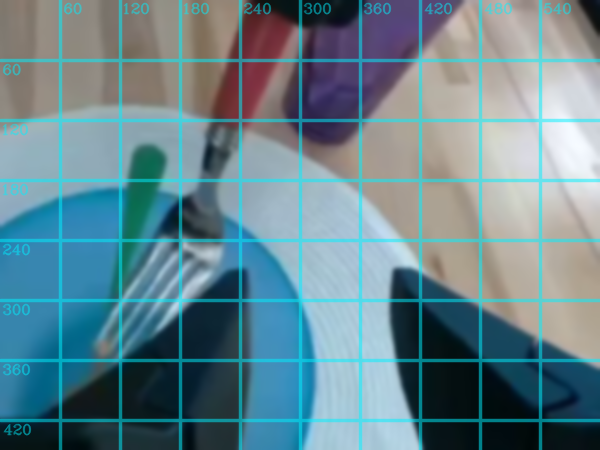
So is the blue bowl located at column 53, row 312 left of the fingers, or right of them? Left
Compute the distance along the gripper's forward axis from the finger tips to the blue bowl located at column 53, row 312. 165mm
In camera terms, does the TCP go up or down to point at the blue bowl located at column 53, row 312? Down
